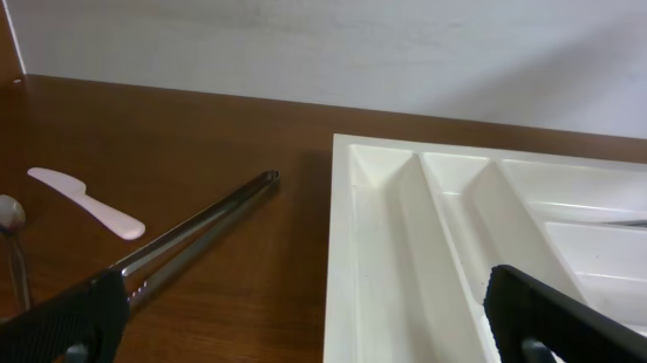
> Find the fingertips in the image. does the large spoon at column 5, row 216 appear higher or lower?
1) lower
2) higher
2) higher
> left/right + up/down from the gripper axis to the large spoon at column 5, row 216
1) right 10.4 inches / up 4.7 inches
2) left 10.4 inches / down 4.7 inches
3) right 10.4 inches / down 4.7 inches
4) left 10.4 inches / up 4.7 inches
2) left 10.4 inches / down 4.7 inches
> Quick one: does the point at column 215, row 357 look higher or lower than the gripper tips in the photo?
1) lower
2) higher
1) lower
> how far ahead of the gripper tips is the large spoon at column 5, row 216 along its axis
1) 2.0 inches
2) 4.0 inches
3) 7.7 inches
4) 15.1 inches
3) 7.7 inches
